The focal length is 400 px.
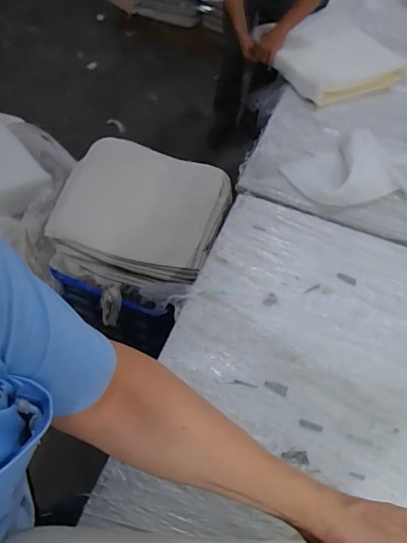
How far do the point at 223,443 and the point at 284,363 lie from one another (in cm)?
53.4

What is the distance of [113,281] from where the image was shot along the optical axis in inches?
51.39

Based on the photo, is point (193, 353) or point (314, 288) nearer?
point (193, 353)

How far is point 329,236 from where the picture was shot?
111.7 cm

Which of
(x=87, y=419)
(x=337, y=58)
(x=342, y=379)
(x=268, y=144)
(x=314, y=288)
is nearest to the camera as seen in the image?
(x=87, y=419)

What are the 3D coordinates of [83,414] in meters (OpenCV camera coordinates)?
(-0.108, 0.128, 0.355)

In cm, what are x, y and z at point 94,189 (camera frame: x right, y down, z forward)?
(-36.9, -27.8, 135.9)

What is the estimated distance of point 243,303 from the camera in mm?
984

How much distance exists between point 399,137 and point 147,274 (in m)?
0.961

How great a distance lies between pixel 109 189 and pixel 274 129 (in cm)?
59.9

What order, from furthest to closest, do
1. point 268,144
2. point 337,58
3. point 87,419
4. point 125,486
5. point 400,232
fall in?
1. point 337,58
2. point 268,144
3. point 400,232
4. point 125,486
5. point 87,419

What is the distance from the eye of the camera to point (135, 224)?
129.5cm

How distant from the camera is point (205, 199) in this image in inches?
53.25

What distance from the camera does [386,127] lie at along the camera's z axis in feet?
4.573

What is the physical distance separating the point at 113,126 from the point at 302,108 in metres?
1.289

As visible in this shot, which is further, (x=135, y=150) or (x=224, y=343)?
(x=135, y=150)

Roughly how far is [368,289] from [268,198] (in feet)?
1.272

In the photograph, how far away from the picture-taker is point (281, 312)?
97.3 centimetres

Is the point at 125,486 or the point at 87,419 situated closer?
the point at 87,419

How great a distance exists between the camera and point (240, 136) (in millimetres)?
2135

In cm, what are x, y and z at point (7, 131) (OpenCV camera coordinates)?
(-75.3, -53.7, 153.9)

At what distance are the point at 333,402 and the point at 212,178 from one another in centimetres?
84.4

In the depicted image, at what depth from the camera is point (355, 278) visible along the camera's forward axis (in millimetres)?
1051
